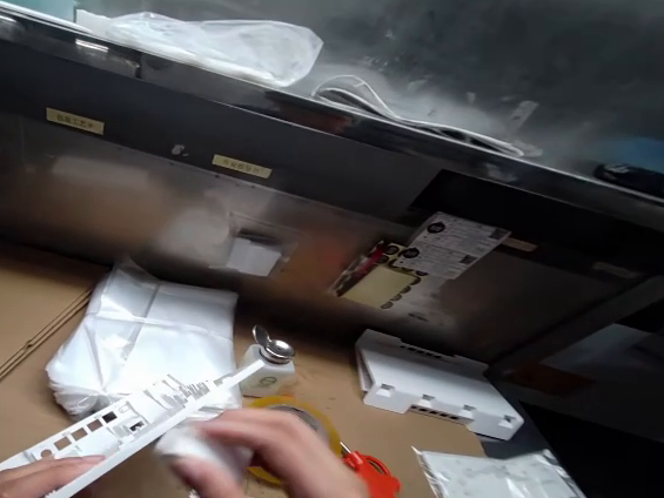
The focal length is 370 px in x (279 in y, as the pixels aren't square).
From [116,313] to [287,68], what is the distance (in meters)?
0.388

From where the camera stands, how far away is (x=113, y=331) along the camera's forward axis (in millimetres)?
389

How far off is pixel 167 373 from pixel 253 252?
271 millimetres

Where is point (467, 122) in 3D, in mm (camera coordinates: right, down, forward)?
(129, -171, 518)

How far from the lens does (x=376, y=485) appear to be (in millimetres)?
376

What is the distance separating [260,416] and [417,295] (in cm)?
50.1

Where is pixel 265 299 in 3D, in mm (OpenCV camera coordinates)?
(-105, 107, 617)

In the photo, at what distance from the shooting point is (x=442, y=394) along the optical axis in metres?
0.579

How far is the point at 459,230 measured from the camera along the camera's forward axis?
575 millimetres

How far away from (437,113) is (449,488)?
56.6cm

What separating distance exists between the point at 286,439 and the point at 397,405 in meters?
0.443

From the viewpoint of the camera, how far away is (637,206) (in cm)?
49.3

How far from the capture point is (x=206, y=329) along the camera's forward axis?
0.483 metres

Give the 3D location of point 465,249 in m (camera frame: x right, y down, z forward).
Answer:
(0.163, 0.007, 0.589)

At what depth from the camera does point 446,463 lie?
1.591ft

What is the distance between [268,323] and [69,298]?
0.330 meters

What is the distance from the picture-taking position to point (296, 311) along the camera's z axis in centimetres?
63.3

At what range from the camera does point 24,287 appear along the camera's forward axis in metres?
0.419
